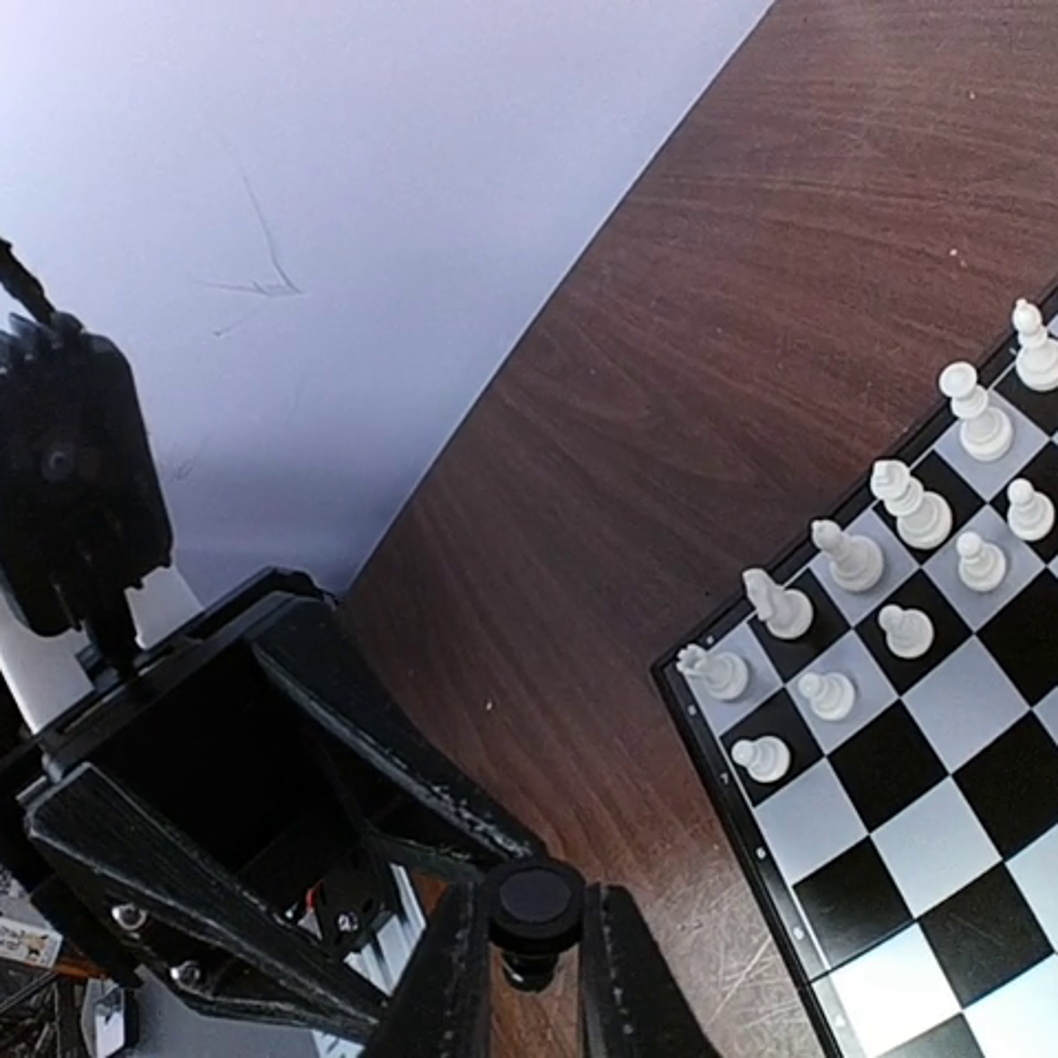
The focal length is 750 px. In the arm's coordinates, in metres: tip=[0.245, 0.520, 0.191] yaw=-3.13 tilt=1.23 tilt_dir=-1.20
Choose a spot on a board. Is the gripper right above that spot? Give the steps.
Board: at (979, 858)
Going straight down, the gripper lands at: (535, 924)
Offset right in the image ≈ 0.024 m
Offset up in the image ≈ 0.016 m
Image right, in the arm's axes = (cos(yaw), sin(yaw)) = (cos(-3.13), sin(-3.13)) = (-1.000, -0.012)
Image up, in the arm's axes = (-sin(yaw), cos(yaw)) = (0.012, -1.000)
Move = offset right · image right + offset up · image up = 0.024 · (-1.000, -0.012) + 0.016 · (0.012, -1.000) = (-0.024, -0.016) m
Goal = tip + move = (0.245, 0.520) + (-0.024, -0.016) = (0.221, 0.504) m
Distance to move = √((-0.024)² + (-0.016)²) = 0.029 m
Lined up (within 0.02 m)? 0.029 ≥ 0.02, so no
